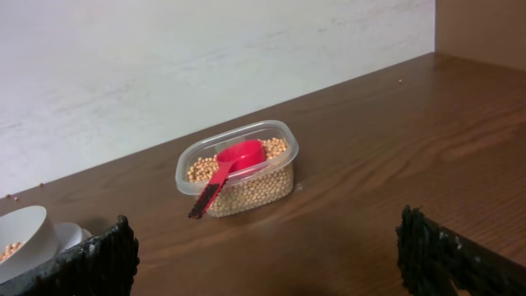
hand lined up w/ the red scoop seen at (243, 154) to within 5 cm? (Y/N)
N
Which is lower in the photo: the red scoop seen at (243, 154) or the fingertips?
the fingertips
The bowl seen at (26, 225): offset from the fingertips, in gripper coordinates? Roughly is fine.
30 cm left, then 16 cm down, then 19 cm forward
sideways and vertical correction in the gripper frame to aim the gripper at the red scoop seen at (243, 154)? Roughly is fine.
2 cm left, then 8 cm down
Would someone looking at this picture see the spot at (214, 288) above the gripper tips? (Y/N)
N
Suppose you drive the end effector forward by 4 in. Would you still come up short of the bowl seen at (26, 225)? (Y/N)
Y
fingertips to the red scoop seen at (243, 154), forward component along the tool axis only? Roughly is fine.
23 cm
